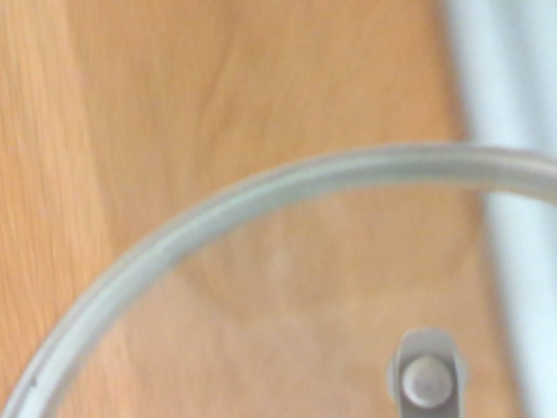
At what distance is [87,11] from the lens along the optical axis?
225 millimetres

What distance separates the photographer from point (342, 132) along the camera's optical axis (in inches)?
8.78

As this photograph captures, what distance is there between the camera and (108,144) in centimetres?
22.3

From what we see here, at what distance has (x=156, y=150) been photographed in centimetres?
22.3

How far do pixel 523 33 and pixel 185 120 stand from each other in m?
0.086

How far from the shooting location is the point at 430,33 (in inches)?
8.84

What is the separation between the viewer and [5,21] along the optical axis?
0.225m

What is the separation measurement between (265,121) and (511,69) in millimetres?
62

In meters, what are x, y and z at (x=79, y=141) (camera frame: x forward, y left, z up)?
(0.223, 0.049, 0.017)

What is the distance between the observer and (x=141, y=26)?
0.737 feet

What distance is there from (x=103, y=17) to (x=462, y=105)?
9.1cm

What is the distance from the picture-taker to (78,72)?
0.224 m

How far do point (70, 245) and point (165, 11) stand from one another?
63 millimetres

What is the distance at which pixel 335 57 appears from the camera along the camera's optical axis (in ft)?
0.735

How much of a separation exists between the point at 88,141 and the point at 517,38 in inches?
4.27

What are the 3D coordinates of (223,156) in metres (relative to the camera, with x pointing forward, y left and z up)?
(0.223, 0.014, 0.013)

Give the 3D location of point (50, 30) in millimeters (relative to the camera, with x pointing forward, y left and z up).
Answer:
(225, 57, 44)
